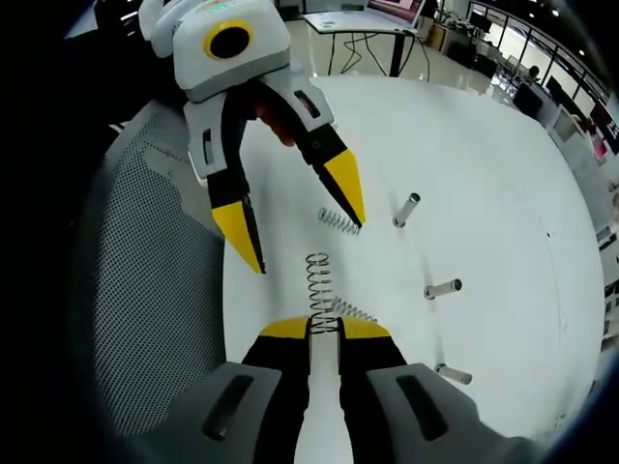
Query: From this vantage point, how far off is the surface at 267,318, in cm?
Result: Approx. 20.1 cm
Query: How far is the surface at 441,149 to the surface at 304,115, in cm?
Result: Approx. 29.9 cm
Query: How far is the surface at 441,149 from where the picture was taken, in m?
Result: Approx. 0.297 m
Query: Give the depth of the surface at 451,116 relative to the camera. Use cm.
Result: Approx. 34.5 cm
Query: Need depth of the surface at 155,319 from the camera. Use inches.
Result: Approx. 5.7 in
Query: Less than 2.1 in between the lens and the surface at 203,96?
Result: No
